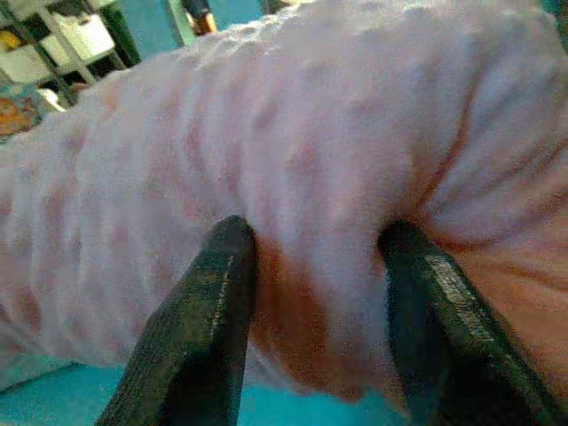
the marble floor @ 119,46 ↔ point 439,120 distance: marble floor not visible
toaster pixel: can't see any toaster
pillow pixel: 311,134
